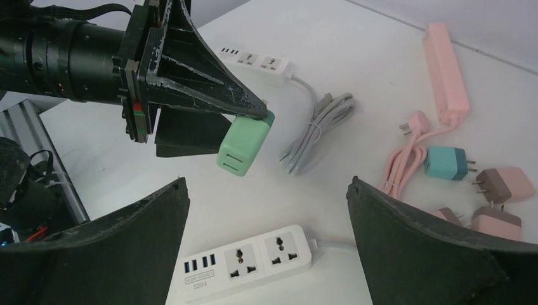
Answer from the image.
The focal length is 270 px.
distance, fingertips to the mint-green USB plug located at column 247, row 133 - 55mm
jaw tip to the white power strip located at column 268, row 257 distance - 194mm
